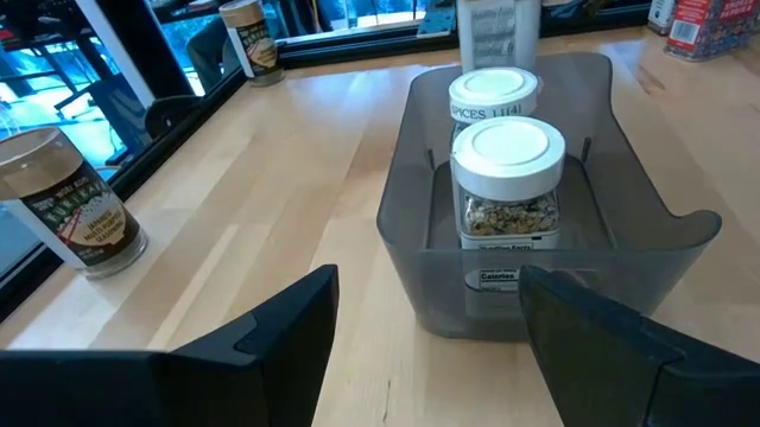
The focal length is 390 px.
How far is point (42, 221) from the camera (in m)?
0.27
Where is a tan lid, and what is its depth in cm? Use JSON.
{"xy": [40, 158], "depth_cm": 25.5}
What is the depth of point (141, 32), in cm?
112.0
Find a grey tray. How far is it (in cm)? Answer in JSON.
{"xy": [463, 313], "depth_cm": 19.5}
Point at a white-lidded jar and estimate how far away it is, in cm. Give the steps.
Position in the image: (507, 150)
Opposite edges: (454, 182), (557, 182)
Span in the image = 557 - 454 = 103 px
Actual span ≈ 4.0 cm
Distance = focal length × actual span / span in the image = 390 × 4.0 / 103 = 15.1 cm
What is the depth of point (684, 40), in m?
0.40
